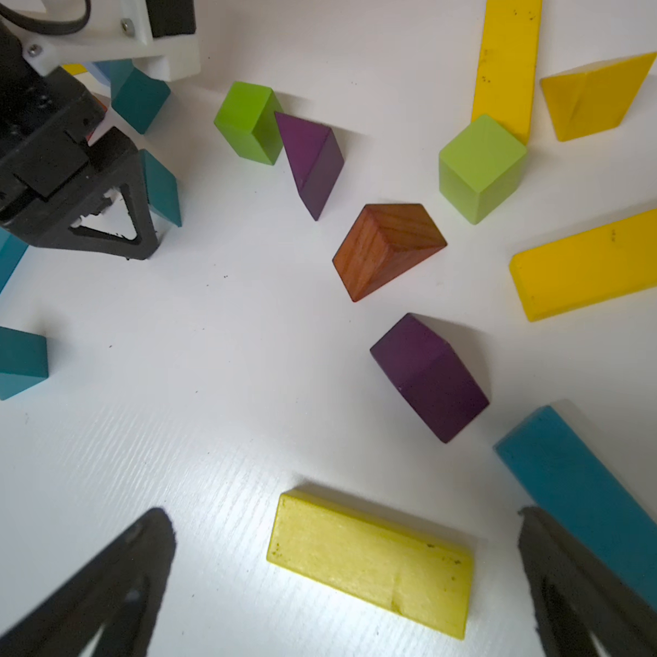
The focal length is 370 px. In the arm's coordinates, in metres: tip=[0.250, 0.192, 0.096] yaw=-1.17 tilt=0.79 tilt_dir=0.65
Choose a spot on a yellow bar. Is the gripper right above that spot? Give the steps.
Yellow bar: at (368, 564)
Going straight down, the gripper lands at: (385, 489)
Gap right in the image ≈ -0.007 m
Gap up in the image ≈ -0.026 m
Image right, in the arm's axes = (cos(yaw), sin(yaw)) = (cos(-1.17), sin(-1.17)) = (0.390, -0.921)
Image up, in the arm's axes = (-sin(yaw), cos(yaw)) = (0.921, 0.390)
Move = gap right · image right + gap up · image up = -0.007 · (0.390, -0.921) + (-0.026) · (0.921, 0.390) = (-0.027, -0.004) m
Goal = tip + move = (0.250, 0.192) + (-0.027, -0.004) = (0.223, 0.188) m
Distance to move = √((-0.027)² + (-0.004)²) = 0.027 m
Lined up (within 0.02 m)? 0.027 ≥ 0.02, so no
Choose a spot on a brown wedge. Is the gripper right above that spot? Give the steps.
Brown wedge: at (384, 248)
Going straight down, the gripper lands at: (385, 489)
Gap right in the image ≈ 0.006 m
Gap up in the image ≈ 0.105 m
Image right, in the arm's axes = (cos(yaw), sin(yaw)) = (cos(-1.17), sin(-1.17)) = (0.390, -0.921)
Image up, in the arm's axes = (-sin(yaw), cos(yaw)) = (0.921, 0.390)
Move = gap right · image right + gap up · image up = 0.006 · (0.390, -0.921) + 0.105 · (0.921, 0.390) = (0.099, 0.035) m
Goal = tip + move = (0.250, 0.192) + (0.099, 0.035) = (0.349, 0.227) m
Distance to move = √(0.099² + 0.035²) = 0.105 m
Lined up (within 0.02 m)? 0.105 ≥ 0.02, so no
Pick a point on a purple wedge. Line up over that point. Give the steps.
Purple wedge: at (428, 375)
Going straight down, the gripper lands at: (385, 489)
Gap right in the image ≈ 0.023 m
Gap up in the image ≈ 0.048 m
Image right, in the arm's axes = (cos(yaw), sin(yaw)) = (cos(-1.17), sin(-1.17)) = (0.390, -0.921)
Image up, in the arm's axes = (-sin(yaw), cos(yaw)) = (0.921, 0.390)
Move = gap right · image right + gap up · image up = 0.023 · (0.390, -0.921) + 0.048 · (0.921, 0.390) = (0.053, -0.002) m
Goal = tip + move = (0.250, 0.192) + (0.053, -0.002) = (0.303, 0.190) m
Distance to move = √(0.053² + (-0.002)²) = 0.053 m
Lined up to begin with (within 0.02 m)? 0.053 ≥ 0.02, so no
